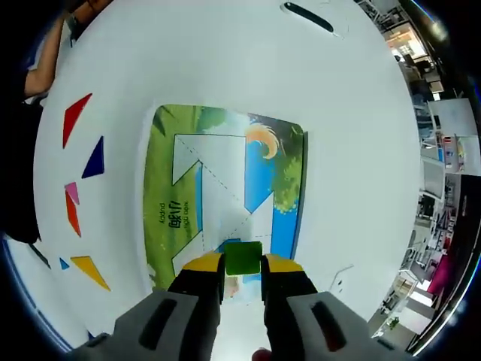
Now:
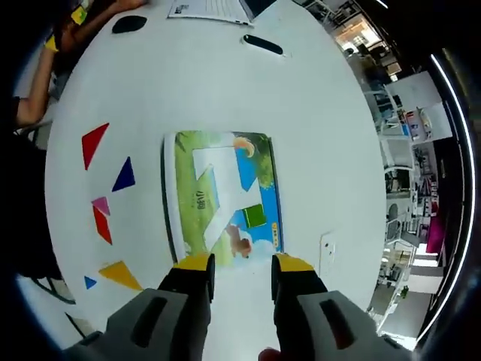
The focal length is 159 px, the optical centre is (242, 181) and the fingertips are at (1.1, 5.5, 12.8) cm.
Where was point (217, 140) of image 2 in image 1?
[220, 123]
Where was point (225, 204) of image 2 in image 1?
[212, 228]
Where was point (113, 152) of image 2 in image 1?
[89, 129]
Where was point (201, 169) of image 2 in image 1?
[183, 167]
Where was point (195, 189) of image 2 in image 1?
[169, 197]
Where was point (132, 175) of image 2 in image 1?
[102, 160]
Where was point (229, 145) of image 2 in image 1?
[238, 134]
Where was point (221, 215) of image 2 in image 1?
[202, 241]
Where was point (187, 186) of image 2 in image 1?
[158, 191]
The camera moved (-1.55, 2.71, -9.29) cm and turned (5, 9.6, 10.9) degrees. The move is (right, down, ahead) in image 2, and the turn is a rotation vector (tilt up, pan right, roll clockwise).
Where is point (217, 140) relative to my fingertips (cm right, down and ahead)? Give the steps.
Match in image 1: (220, 123)
Lens distortion: small
Without the rotation = (220, 123) rotated by (-5, -9.6, -10.9) degrees = (183, 144)
Disparity in x = 183 - 217 = -34 px
Pixels from centre = 183 - 242 = -59 px
Depth = (focal length * move right - pixels from centre * move ahead) / disparity = (159 * (-1.55) - (-59) * (-9.29)) / (-34) = (-246.45 - 548.11) / (-34) = -794.56 / (-34) = 23.4 cm
Right of the camera ~ -3.8 cm
Down from the camera ~ -6.3 cm
From the fingertips = (right, down, depth) - fingertips = (-3.8, -6.3, 23.4) - (1.1, 5.5, 12.8) = (-4.9, -11.8, 10.6) cm
If I closed now, would that point be between the fingertips? no
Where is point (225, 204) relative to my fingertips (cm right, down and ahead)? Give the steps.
Match in image 1: (212, 228)
Lens distortion: small
Without the rotation = (212, 228) rotated by (-5, -9.6, -10.9) degrees = (194, 254)
Disparity in y = 254 - 204 = 50 px
Pixels from centre = 254 - 181 = 73 px
Depth = (focal length * move down - pixels from centre * move ahead) / disparity = (159 * 2.71 - 73 * (-9.29)) / 50 = (430.89 - (-678.17)) / 50 = 1109.06 / 50 = 22.2 cm
Right of the camera = (x - centre x) * depth / focal length = (225 - 242) * 22.2 / 159 = -2.4 cm
Down from the camera = (y - centre y) * depth / focal length = (204 - 181) * 22.2 / 159 = 3.2 cm
From the fingertips = (right, down, depth) - fingertips = (-2.4, 3.2, 22.2) - (1.1, 5.5, 12.8) = (-3.5, -2.3, 9.4) cm
If I closed now, would that point be between the fingertips? no
